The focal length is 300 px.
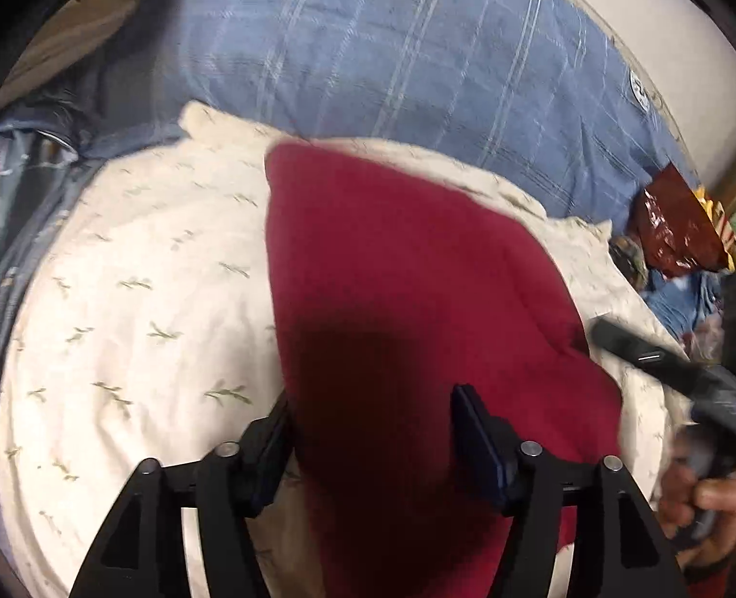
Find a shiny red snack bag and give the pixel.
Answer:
[677, 224]

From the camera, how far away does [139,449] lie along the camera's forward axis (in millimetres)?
79

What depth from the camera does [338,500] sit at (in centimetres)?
7.9

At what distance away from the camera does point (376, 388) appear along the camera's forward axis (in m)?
0.098

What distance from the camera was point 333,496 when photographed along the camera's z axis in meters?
0.080

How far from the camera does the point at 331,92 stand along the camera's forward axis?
0.967 feet

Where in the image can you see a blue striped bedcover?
(422,71)

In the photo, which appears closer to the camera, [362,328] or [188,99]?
[362,328]

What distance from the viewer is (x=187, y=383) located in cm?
10.1

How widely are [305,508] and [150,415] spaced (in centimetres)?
6.9

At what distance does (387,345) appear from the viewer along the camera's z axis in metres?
0.109

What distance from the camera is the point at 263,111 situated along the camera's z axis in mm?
296

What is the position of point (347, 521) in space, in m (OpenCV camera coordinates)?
(-0.007, 0.070, 0.075)

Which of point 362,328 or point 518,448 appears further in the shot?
point 362,328

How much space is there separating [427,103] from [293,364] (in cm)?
35.9

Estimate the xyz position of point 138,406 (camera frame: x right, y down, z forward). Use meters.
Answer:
(-0.092, 0.041, 0.087)

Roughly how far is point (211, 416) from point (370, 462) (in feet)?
0.209

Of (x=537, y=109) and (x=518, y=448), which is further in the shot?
(x=537, y=109)
